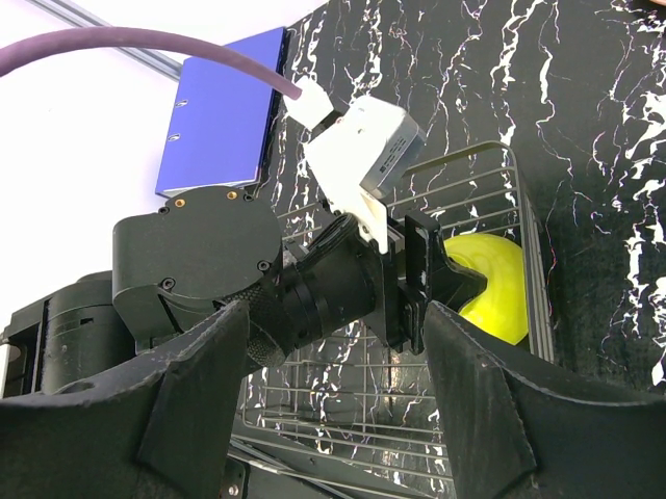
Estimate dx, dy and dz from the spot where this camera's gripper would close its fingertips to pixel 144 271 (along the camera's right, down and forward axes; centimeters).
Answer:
(-6.9, -1.3, 0.0)

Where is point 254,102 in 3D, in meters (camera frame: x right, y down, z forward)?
(-0.154, -0.282, 0.755)

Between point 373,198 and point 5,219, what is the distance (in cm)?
77.3

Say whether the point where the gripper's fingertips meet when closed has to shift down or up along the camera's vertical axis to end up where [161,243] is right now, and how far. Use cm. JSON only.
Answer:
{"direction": "up", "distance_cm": 2.3}

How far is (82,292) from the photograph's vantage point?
0.678ft

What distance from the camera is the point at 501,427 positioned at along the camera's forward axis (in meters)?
0.078

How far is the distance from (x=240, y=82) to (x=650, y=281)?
0.732 m

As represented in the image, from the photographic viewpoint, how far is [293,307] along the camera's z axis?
225 mm

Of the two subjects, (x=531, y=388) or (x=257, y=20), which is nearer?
(x=531, y=388)

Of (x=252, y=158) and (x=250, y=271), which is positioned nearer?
(x=250, y=271)

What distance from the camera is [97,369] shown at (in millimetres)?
188

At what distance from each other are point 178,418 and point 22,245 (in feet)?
2.685

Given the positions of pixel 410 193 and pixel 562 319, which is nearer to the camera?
pixel 562 319

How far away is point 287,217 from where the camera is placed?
25.02 inches

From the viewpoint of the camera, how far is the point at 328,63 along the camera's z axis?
65.8cm

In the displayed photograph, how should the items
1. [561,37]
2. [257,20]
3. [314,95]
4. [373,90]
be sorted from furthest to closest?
[257,20]
[373,90]
[561,37]
[314,95]

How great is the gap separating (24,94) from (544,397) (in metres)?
0.944

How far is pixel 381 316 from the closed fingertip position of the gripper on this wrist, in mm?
107

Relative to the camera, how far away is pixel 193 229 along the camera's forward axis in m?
0.161

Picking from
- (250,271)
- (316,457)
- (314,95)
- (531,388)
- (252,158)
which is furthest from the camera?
(252,158)

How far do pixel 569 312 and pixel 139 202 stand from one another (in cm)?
82.5

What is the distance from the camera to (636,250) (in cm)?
31.9

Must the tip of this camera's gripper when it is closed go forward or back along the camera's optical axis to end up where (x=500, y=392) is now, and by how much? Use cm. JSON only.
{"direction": "back", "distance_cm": 7.1}

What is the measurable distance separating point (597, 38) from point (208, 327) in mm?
442

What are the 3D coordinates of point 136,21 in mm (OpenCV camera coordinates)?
(-399, -464, 802)

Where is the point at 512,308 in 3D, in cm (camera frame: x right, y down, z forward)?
(13.7, 4.2, 31.8)

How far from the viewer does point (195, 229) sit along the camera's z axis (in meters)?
0.161
